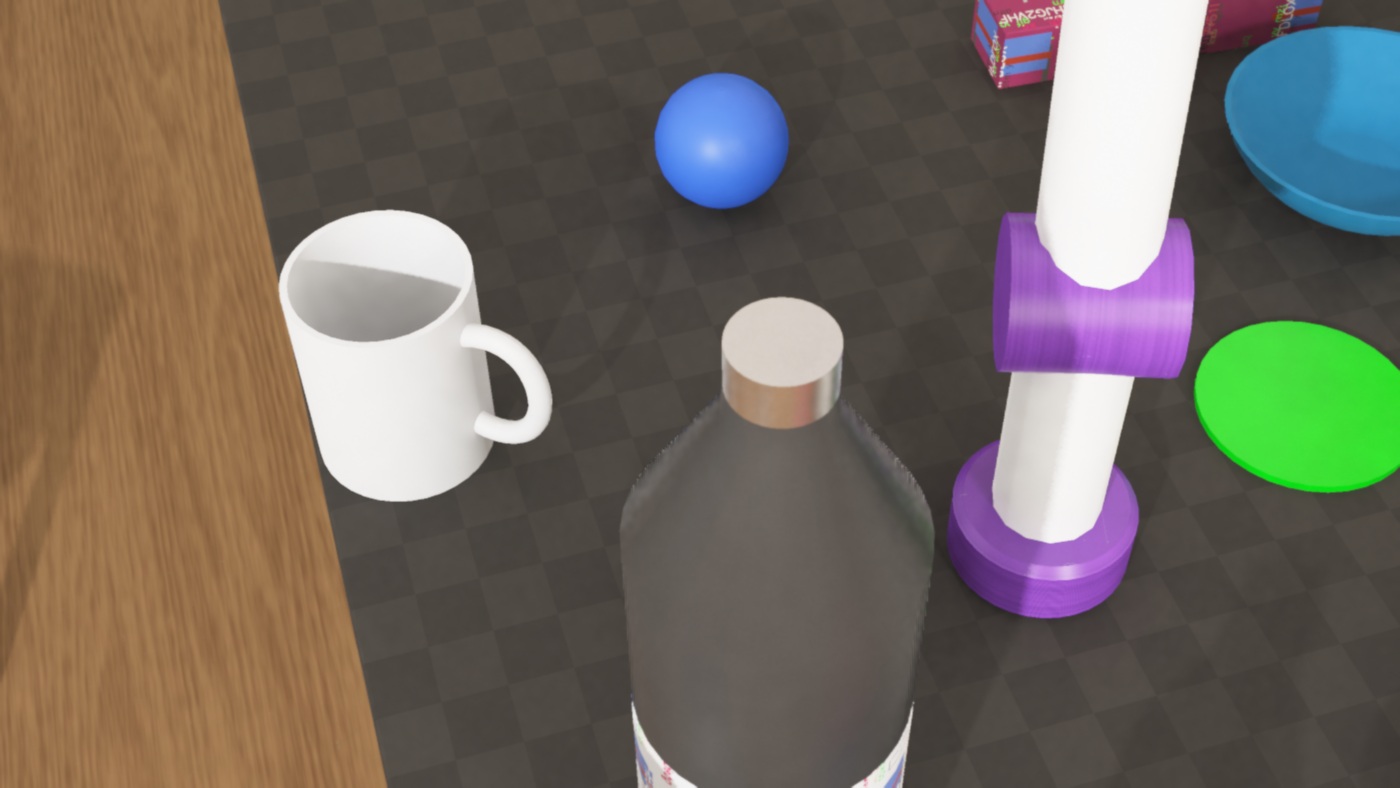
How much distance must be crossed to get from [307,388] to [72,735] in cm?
114.6

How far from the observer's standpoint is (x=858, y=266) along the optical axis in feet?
2.996

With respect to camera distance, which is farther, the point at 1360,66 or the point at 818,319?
the point at 1360,66

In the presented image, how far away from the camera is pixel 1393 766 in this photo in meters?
0.728

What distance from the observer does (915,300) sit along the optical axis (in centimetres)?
89.7

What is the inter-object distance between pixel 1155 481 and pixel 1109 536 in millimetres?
74

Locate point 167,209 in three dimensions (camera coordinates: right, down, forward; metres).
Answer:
(-0.656, -0.227, 2.281)

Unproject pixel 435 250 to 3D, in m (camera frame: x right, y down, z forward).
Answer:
(-0.115, -0.062, 0.803)

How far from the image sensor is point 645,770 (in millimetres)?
583

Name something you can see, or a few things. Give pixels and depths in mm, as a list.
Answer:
- bottle [775, 577]: 480 mm
- ball [721, 140]: 892 mm

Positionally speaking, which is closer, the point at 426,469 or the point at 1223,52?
the point at 426,469

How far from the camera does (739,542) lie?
479 mm

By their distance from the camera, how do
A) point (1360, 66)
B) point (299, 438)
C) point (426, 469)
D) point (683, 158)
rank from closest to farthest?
point (426, 469)
point (683, 158)
point (1360, 66)
point (299, 438)

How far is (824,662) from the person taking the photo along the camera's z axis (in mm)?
492

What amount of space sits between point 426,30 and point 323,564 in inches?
39.12

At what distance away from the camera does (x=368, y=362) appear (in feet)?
2.466

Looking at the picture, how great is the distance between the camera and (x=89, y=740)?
5.880ft

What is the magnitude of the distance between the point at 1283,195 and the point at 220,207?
1643 mm
